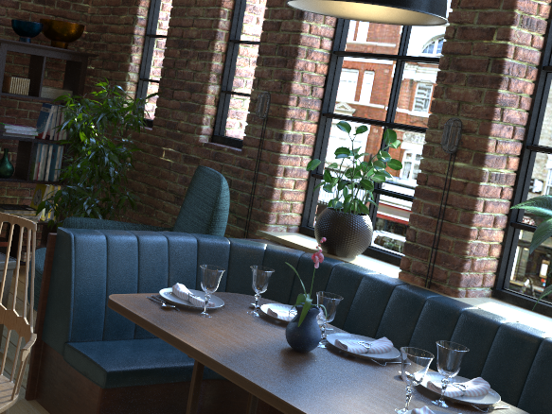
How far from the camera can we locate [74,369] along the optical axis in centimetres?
351

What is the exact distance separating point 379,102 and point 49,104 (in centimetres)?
255

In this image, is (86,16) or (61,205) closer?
(61,205)

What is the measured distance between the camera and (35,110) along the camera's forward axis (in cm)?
603

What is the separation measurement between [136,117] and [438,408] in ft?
9.30

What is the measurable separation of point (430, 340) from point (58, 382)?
5.20 feet

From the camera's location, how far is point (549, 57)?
3.81 metres

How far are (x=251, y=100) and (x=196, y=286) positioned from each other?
4.14ft

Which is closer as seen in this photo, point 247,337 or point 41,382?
point 247,337

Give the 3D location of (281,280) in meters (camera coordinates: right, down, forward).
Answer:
(0.02, 0.35, 4.07)

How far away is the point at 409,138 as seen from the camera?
4.32 m

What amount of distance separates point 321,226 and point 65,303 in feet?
4.44

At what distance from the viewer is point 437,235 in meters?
3.83

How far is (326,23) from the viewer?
460 cm

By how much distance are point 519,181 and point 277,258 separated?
1.12 meters

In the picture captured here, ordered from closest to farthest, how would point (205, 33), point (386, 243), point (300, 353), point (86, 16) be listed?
point (300, 353), point (386, 243), point (205, 33), point (86, 16)

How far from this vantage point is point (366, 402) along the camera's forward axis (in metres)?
2.68

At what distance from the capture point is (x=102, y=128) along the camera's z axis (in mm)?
5001

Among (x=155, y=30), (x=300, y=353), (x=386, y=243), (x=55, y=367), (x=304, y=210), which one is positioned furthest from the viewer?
(x=155, y=30)

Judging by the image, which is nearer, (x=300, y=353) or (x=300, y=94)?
(x=300, y=353)

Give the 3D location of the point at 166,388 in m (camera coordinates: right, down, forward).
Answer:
(-0.46, 0.78, 3.56)

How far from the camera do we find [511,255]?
3.91 metres

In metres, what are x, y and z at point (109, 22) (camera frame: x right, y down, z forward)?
(-1.20, -1.35, 5.92)
